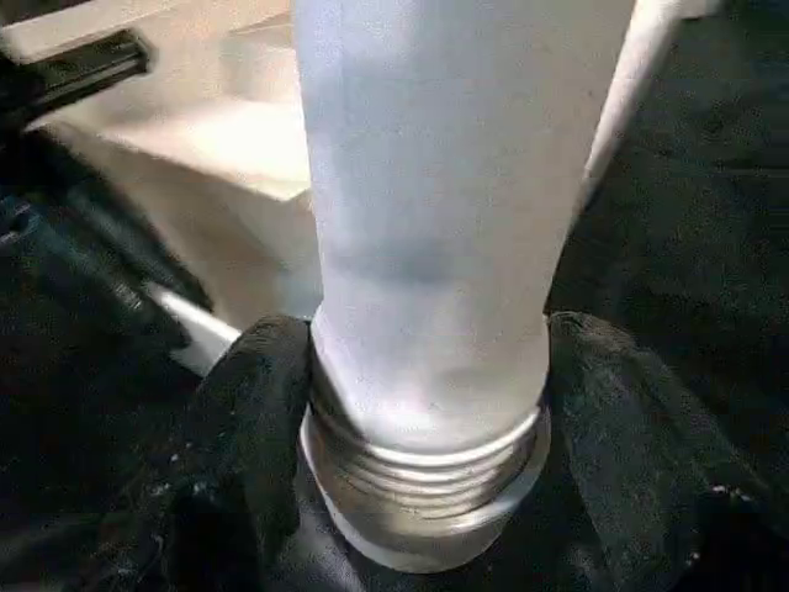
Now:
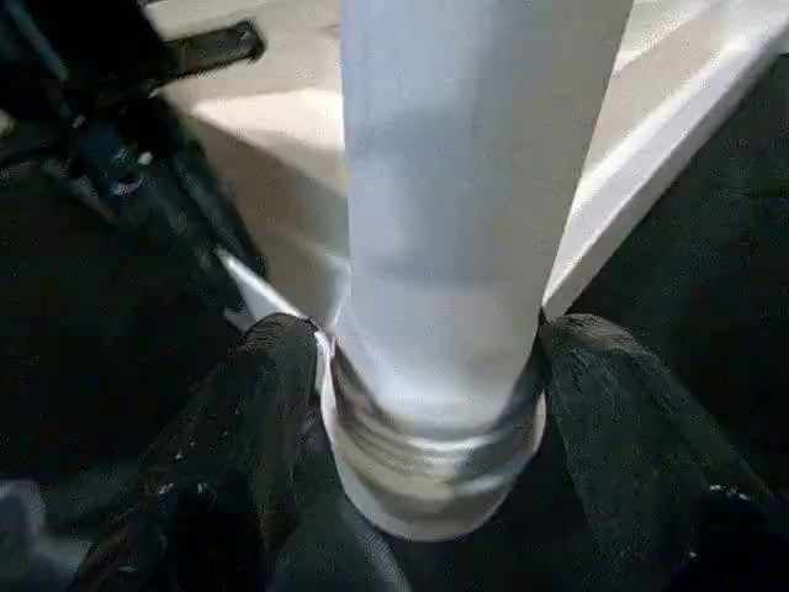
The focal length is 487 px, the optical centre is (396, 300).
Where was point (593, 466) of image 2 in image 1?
on the gripper
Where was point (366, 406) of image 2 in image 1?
moved
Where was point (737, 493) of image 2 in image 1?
on the gripper
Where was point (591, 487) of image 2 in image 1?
on the gripper
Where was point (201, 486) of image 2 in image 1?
on the gripper
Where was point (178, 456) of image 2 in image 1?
on the gripper
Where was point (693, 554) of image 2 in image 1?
on the gripper
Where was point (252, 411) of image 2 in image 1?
on the gripper
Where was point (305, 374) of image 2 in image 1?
on the gripper
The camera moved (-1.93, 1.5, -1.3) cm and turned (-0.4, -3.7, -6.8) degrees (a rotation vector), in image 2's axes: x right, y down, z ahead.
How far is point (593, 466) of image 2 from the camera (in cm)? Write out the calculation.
Same point in image 1: it moves with the camera, so can't triangulate
Depth ~ 8.0 cm
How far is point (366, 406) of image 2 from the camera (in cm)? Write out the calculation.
Same point in image 1: it moved, so can't triangulate
Depth ~ 9.8 cm
